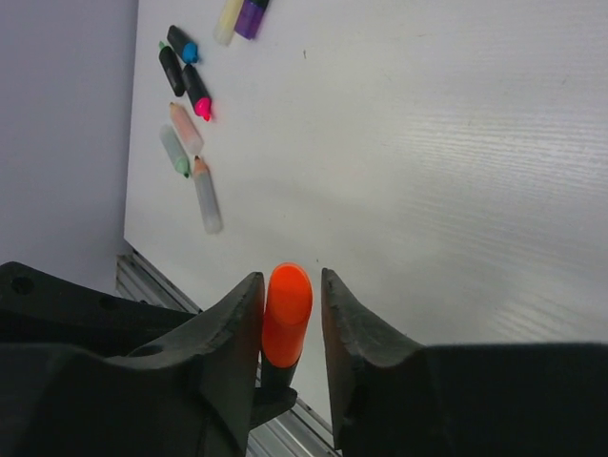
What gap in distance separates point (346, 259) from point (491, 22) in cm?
18.2

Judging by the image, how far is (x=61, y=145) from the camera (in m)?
0.616

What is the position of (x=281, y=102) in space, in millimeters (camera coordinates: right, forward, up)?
(-21, 354, 118)

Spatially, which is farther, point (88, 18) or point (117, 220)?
point (117, 220)

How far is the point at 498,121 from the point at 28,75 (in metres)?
0.654

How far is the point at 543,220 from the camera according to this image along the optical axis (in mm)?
194

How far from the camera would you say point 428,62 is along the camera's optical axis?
0.241 metres

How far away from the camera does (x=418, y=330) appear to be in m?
0.252

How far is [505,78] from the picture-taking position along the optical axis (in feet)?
0.677

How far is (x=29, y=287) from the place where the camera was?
15.4 cm

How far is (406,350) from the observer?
0.072 meters

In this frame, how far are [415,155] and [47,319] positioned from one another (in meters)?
0.221

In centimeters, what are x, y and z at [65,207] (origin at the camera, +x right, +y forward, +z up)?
(-41.2, 64.6, 3.6)

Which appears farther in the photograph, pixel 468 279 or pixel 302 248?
pixel 302 248

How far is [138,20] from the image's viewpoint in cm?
62.2

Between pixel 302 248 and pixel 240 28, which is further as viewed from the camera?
pixel 240 28

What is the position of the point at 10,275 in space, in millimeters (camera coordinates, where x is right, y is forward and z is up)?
(-118, 150, -19)

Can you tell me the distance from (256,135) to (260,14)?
0.379 ft

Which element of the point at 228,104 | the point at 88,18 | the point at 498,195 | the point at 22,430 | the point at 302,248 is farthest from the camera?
the point at 88,18

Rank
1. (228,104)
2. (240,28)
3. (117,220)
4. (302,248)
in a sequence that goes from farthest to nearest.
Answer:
(117,220), (228,104), (240,28), (302,248)

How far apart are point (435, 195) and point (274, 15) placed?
0.244 m

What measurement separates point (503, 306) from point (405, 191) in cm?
9.4

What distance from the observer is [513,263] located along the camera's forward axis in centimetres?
20.6
